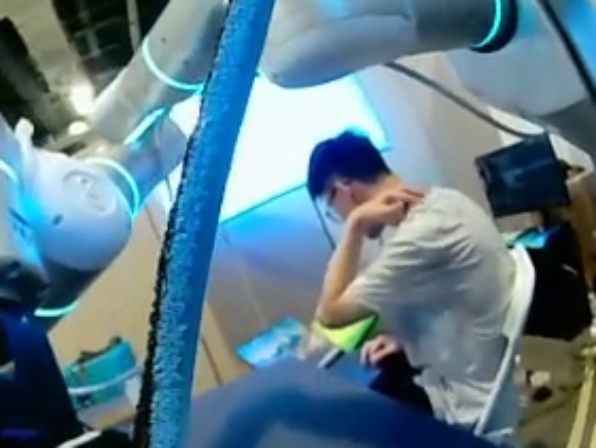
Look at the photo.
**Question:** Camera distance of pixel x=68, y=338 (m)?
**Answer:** About 2.16 metres

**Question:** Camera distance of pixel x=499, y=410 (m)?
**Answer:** About 0.95 metres

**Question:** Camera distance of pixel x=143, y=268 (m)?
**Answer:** About 2.22 metres

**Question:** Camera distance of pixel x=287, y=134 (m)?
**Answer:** About 1.86 metres

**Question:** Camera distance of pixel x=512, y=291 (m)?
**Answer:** About 0.92 metres

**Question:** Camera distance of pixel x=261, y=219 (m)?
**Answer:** About 2.23 metres

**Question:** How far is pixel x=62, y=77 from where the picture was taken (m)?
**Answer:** About 5.42 metres

